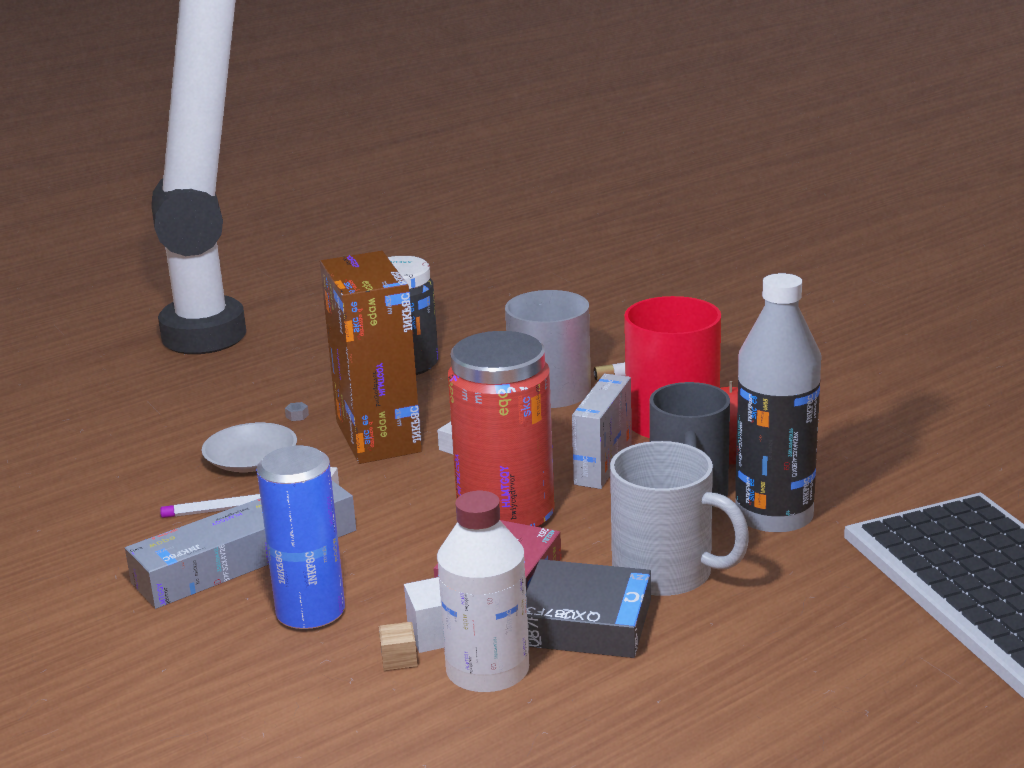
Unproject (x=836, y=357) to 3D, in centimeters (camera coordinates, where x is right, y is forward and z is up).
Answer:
(32.9, 154.3, 2.7)

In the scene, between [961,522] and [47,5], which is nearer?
[961,522]

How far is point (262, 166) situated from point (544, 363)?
1.101m

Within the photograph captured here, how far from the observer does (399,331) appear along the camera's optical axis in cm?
134.1

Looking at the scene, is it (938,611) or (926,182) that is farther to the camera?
(926,182)

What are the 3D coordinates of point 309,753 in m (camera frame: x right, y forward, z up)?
(-0.136, 1.020, -0.248)

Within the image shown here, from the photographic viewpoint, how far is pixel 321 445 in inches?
55.86

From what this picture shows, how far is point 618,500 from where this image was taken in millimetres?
1158

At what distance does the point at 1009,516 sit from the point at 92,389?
0.895m

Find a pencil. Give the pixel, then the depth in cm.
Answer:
(205,506), 131.1 cm

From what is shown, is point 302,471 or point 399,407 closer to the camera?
point 302,471

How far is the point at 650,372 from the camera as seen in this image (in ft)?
4.508

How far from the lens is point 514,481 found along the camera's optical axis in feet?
4.043

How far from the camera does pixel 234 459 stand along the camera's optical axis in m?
1.393

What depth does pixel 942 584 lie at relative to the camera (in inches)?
44.81

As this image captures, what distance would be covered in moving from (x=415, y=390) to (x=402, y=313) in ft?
0.251

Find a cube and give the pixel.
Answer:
(398, 646)

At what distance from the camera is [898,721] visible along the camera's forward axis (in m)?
1.024

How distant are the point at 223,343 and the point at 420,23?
1556 mm
